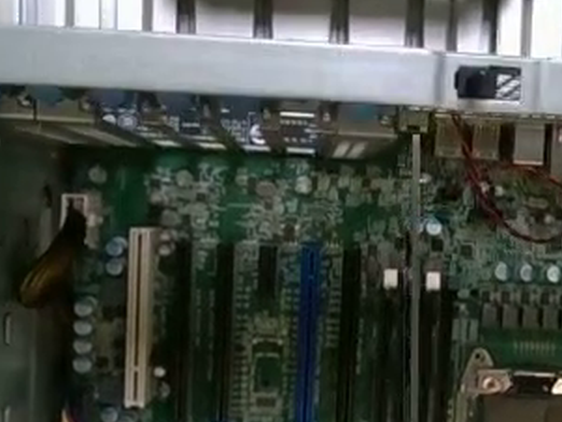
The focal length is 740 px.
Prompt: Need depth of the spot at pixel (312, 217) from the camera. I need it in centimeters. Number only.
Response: 36.5

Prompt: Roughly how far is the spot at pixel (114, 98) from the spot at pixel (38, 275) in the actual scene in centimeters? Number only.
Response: 10.3

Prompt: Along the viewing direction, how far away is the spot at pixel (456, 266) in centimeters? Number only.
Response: 36.0

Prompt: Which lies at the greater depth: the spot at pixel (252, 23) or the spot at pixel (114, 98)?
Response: spot at pixel (252, 23)

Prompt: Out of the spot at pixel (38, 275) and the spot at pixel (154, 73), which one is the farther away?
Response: spot at pixel (38, 275)

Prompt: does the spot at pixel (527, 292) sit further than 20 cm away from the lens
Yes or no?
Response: Yes

